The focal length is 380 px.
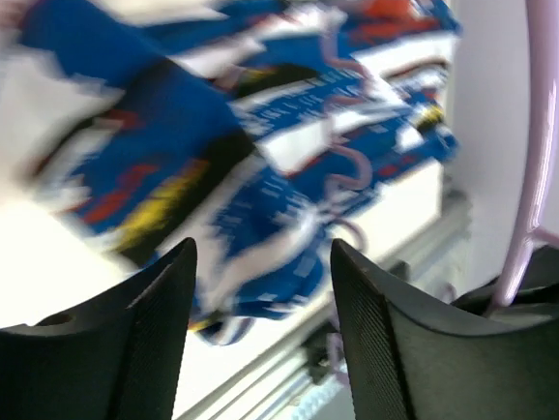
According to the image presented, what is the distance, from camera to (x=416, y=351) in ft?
0.211

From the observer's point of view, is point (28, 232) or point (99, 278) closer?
point (28, 232)

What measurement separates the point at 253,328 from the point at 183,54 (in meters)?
0.248

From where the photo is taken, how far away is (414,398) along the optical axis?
66mm

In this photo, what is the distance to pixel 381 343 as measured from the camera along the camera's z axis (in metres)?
0.083

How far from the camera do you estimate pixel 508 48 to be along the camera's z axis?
52.2 cm

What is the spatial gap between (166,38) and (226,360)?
0.271 metres

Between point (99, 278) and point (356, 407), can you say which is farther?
point (99, 278)

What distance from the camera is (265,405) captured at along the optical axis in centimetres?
40.3

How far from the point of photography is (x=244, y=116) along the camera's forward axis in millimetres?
275

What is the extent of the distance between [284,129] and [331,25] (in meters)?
0.093

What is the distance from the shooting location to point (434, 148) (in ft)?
1.376

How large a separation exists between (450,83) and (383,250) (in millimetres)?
300

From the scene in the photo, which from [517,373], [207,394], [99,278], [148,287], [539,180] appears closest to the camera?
[517,373]

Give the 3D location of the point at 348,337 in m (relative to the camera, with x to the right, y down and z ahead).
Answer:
(0.021, 0.038, 0.116)

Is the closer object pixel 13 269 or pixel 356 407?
pixel 356 407

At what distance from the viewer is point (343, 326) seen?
122 millimetres

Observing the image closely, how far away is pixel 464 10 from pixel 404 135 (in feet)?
0.940

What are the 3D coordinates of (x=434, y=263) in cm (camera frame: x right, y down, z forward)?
(24.6, 8.5, 60.7)

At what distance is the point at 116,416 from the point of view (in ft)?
0.236

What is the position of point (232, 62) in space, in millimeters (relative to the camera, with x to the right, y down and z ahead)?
(-32, -99, 253)

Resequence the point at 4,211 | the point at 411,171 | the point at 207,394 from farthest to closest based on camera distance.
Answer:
1. the point at 411,171
2. the point at 207,394
3. the point at 4,211

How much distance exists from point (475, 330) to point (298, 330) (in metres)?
0.363
